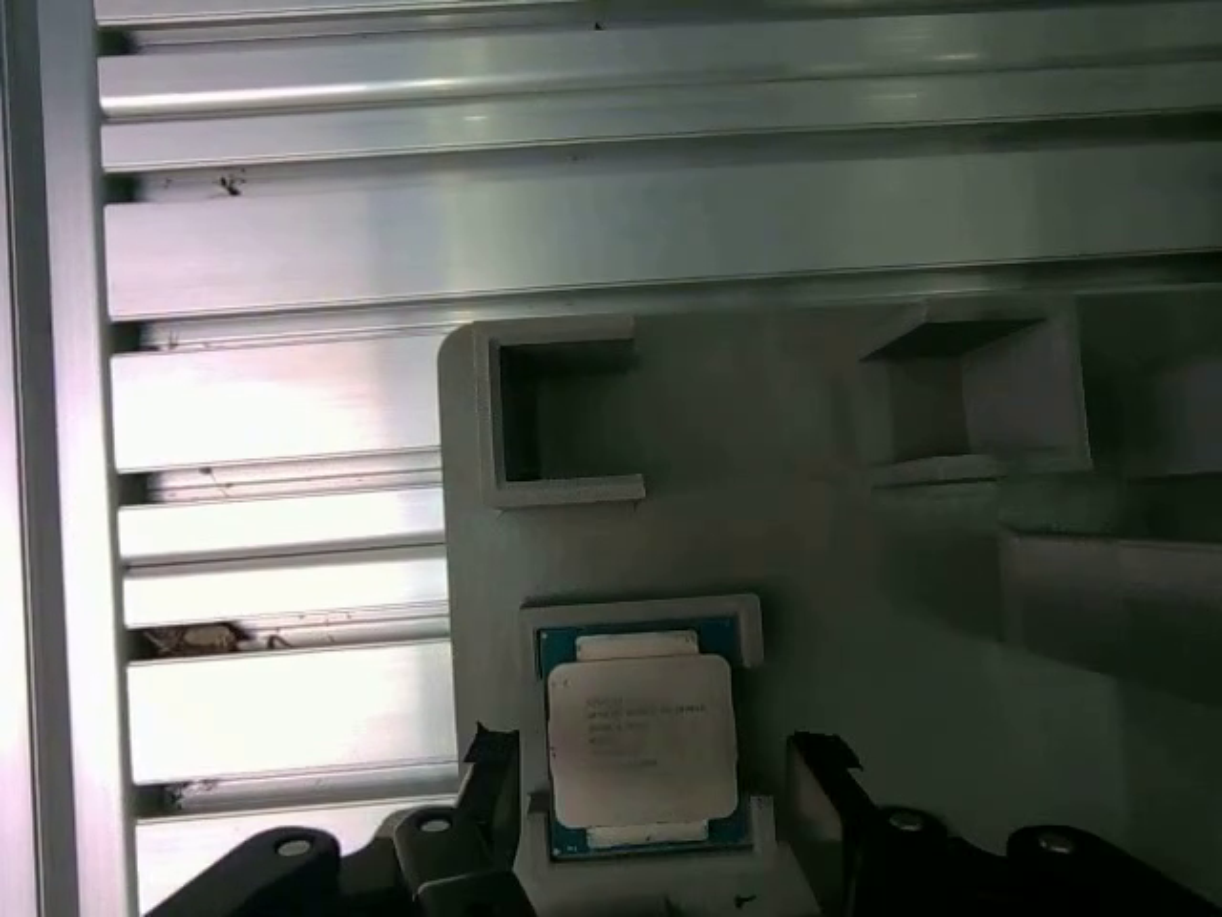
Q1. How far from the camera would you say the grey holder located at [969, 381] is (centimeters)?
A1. 19.1 cm.

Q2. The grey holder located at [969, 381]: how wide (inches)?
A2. 2.0 in.

